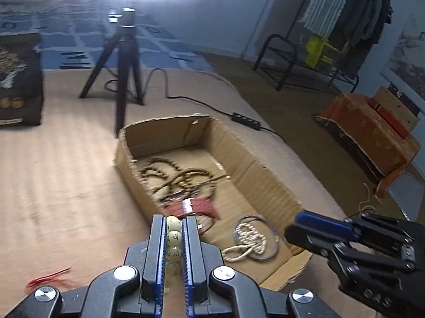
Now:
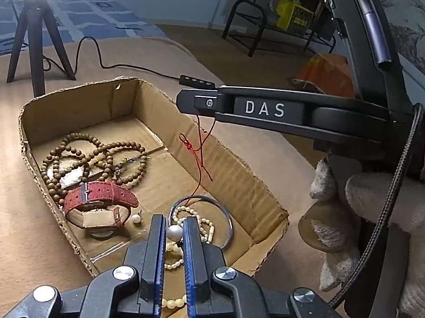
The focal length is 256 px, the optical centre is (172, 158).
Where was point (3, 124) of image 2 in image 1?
[85, 137]
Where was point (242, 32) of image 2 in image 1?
[271, 65]
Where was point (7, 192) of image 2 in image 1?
[100, 199]
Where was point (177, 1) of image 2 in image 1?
[213, 29]
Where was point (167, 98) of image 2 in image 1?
[234, 136]
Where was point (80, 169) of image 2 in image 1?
[166, 187]
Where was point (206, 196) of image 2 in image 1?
[259, 216]
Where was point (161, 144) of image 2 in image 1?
[224, 172]
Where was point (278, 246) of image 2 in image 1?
[312, 260]
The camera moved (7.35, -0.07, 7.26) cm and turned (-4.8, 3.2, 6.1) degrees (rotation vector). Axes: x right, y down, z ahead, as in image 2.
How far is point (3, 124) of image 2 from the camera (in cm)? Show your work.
In image 1: (85, 137)
Lens distortion: too large to triangulate
Depth ≈ 29.3 cm
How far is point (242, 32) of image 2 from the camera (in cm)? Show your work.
In image 1: (271, 65)
Lens distortion: too large to triangulate
Depth ≈ 215.0 cm
